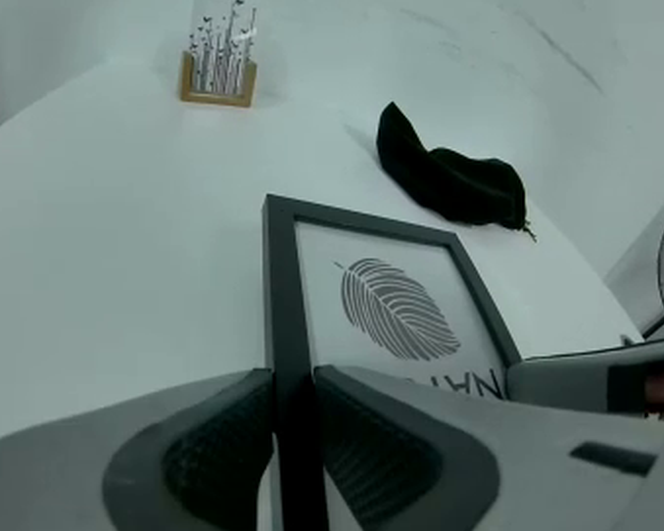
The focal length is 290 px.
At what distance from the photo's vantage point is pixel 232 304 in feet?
0.56

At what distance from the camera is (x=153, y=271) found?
0.527 ft

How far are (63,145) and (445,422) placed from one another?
0.33 meters

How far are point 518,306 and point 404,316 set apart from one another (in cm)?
21.1

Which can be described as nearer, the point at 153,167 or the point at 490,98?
the point at 153,167

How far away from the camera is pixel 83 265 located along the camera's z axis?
139 mm

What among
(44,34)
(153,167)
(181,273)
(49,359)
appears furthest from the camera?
(44,34)

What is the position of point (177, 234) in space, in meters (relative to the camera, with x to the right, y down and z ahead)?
(-0.107, -0.020, 0.186)

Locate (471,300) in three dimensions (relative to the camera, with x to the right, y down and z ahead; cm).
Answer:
(9.1, 2.4, 19.2)

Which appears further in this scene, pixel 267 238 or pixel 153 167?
pixel 153 167

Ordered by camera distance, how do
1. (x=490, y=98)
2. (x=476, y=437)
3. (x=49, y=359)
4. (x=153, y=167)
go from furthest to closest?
(x=490, y=98) > (x=153, y=167) > (x=49, y=359) > (x=476, y=437)

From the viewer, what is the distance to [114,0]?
0.27m

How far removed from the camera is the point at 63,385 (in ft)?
0.34

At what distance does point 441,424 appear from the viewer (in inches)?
2.90

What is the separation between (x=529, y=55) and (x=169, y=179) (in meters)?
0.70

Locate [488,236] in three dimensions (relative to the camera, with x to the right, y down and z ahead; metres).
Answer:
(0.214, -0.036, 0.388)

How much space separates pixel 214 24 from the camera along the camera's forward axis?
11.34 inches

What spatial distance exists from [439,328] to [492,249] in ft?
0.81

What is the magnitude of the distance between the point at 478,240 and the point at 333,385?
328 millimetres

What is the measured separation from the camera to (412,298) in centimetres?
17.3

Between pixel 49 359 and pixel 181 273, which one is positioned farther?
pixel 181 273

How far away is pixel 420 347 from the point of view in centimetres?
16.1

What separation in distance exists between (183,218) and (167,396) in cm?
15.1
